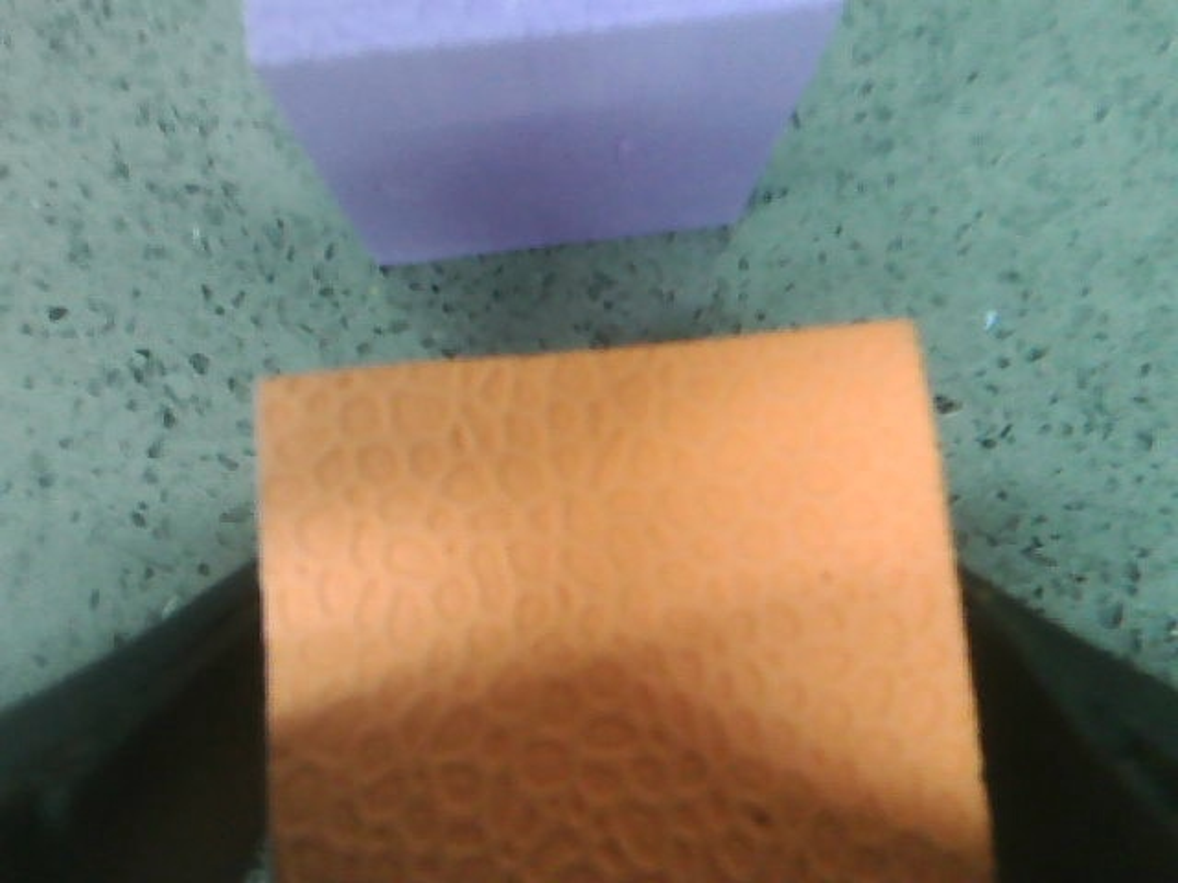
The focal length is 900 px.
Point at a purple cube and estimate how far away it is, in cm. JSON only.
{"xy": [468, 127], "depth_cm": 10.6}
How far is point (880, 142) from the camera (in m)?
0.153
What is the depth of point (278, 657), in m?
0.075
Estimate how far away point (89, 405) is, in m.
0.142
